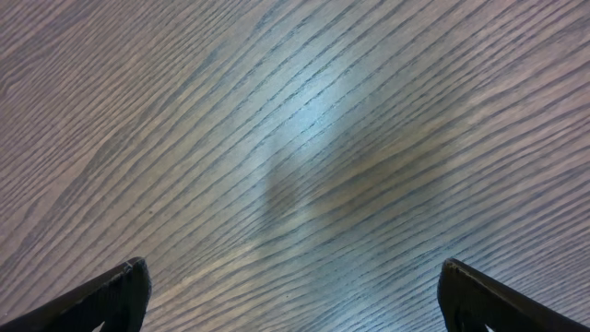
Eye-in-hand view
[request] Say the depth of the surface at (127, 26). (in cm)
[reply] 20.9 cm
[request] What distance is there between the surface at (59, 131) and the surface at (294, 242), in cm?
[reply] 19.9 cm
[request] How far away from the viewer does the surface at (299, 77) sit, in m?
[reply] 0.194 m
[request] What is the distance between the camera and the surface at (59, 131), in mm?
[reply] 228 mm
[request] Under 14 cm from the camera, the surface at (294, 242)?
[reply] no
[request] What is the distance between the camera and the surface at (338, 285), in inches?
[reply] 8.1 in
